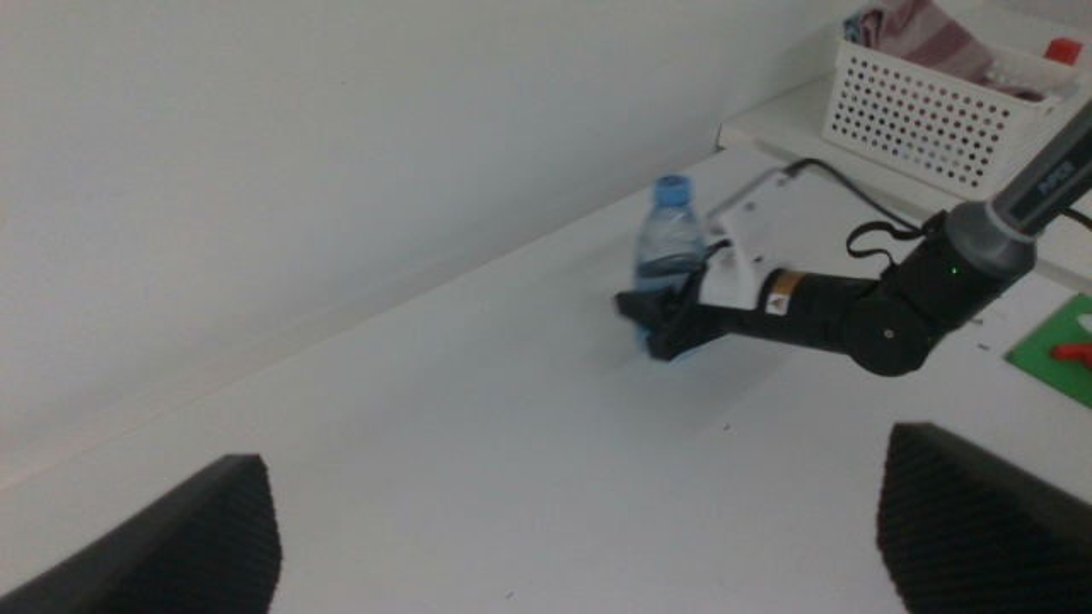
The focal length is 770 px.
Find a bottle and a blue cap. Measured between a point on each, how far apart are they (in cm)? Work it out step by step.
Bottle: at (669, 244), depth ~ 64.5 cm
Blue cap: at (673, 186), depth ~ 64.5 cm
Gap across the image ~ 4.9 cm
Depth gap = 64.5 - 64.5 = 0.0 cm
Straight-line distance = sqrt(gap across the image**2 + depth gap**2) = sqrt(4.9**2 + 0.0**2) = 4.9 cm
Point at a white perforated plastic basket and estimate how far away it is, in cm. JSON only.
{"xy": [939, 127], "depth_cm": 89.7}
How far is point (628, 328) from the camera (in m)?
0.714
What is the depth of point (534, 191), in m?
0.877
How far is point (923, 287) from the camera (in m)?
0.484
